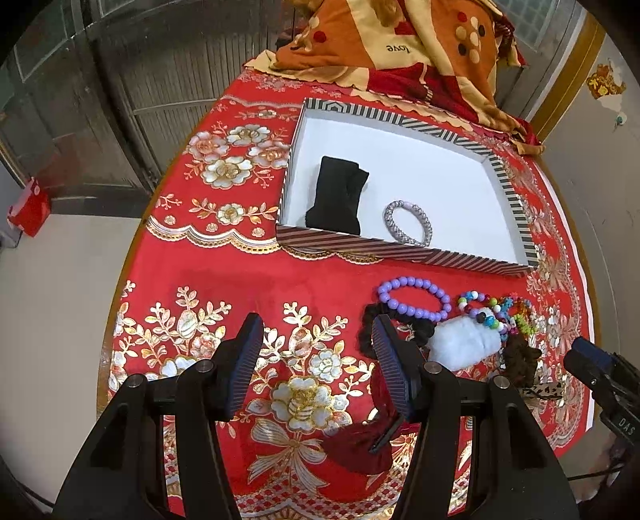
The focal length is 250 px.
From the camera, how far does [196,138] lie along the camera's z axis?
0.275 metres

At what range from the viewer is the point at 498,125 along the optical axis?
0.413 metres

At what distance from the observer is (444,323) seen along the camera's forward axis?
191 mm

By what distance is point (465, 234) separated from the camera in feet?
0.881

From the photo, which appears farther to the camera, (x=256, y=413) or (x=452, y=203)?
(x=452, y=203)

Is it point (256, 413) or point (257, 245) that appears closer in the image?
point (256, 413)

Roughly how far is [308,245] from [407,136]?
0.261 metres

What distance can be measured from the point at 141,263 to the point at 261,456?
0.212 m

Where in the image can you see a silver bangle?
(408, 220)

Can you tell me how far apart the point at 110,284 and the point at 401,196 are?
1414 millimetres

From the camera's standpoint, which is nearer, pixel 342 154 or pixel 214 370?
pixel 214 370

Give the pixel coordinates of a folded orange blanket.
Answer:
(384, 40)

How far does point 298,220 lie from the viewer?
248 mm

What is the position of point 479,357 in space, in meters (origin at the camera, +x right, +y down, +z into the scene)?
(0.148, 0.087, 0.176)

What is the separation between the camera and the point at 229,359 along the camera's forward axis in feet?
0.264

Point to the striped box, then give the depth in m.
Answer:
(352,250), 0.230 m

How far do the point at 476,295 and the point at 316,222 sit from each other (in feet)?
0.625

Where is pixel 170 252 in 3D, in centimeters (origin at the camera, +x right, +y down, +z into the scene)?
(-14.8, -0.9, 21.7)

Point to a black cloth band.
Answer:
[338,194]

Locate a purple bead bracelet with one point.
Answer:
(414, 298)

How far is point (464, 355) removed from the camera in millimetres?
174

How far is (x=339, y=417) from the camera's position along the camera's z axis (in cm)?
17.7
